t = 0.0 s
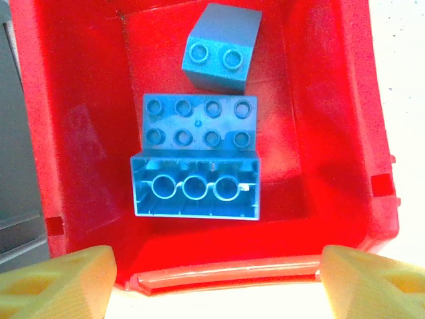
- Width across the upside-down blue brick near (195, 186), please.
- 6.3 centimeters
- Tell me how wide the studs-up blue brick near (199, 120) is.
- 6.2 centimeters
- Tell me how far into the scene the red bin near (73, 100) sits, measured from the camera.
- 10.4 centimeters
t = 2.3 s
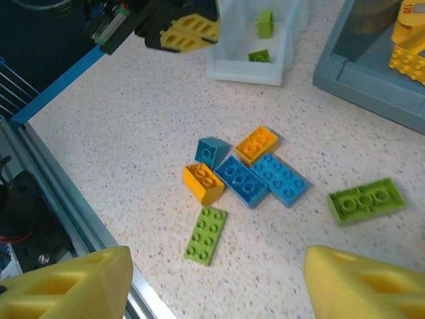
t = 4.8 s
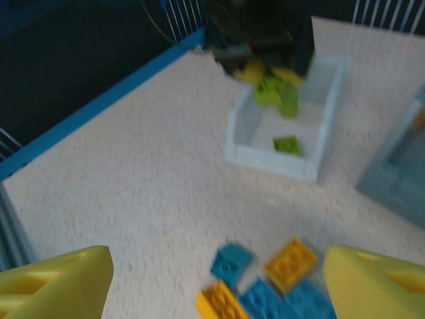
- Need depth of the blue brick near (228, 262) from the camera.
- 27.3 centimeters
